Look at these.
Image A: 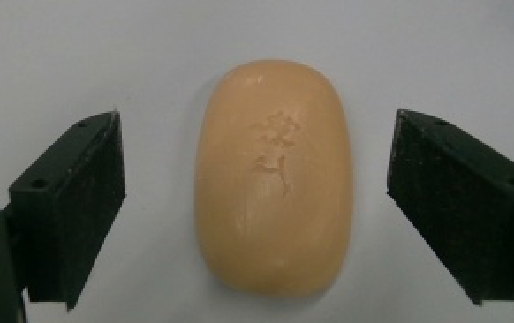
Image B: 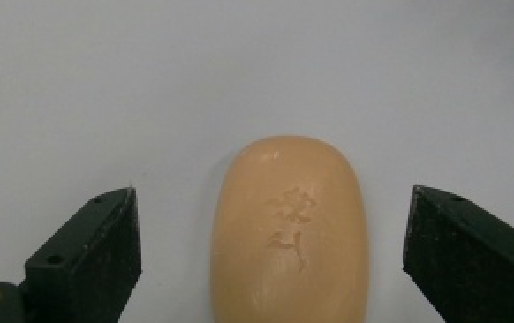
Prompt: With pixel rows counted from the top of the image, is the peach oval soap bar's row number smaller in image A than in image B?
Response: Yes.

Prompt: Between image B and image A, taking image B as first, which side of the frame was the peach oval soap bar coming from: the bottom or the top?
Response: The bottom.

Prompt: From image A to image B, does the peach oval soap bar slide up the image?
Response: No.

